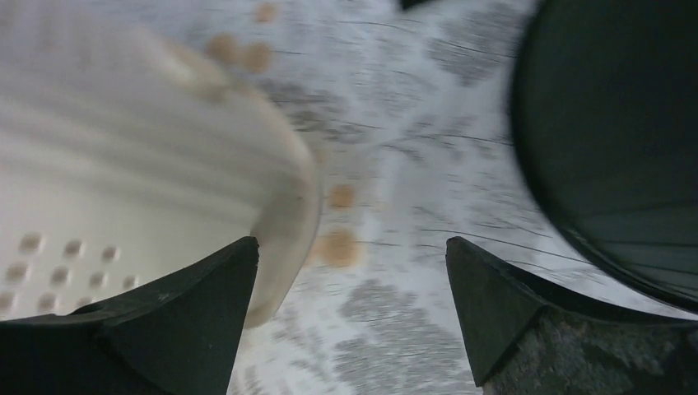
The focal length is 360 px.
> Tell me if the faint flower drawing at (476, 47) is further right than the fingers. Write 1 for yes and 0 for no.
1
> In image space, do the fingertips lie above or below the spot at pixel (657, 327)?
above
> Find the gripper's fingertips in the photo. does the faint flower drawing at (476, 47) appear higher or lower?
higher
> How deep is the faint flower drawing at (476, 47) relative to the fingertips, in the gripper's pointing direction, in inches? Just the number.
6.0
